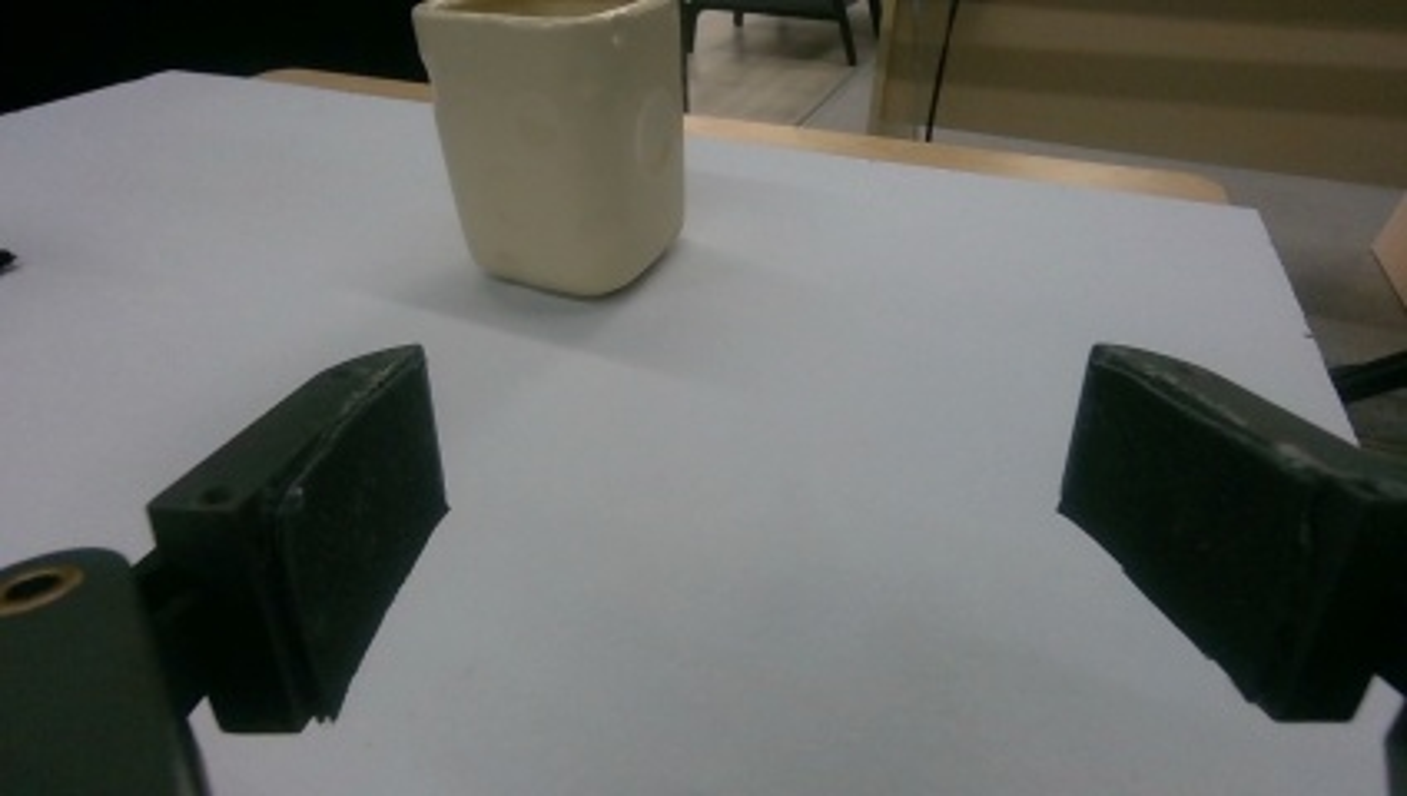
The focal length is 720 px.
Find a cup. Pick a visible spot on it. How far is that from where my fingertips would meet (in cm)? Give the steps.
Where the fingertips would meet: pixel (759, 453), depth ≈ 11.2 cm
Cup: pixel (555, 144), depth ≈ 26.0 cm
Ahead = object depth − fingertip depth = 26.0 − 11.2 = 14.8 cm
Right of the fingertips ≈ -6.1 cm
Down from the fingertips ≈ -10.1 cm
Total distance = √(ahead² + right² + down²) = √(14.8² + (-6.1)² + (-10.1)²) = 18.9 cm
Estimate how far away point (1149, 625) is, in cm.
17.6
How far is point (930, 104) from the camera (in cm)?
144.2
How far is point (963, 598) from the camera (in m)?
0.18
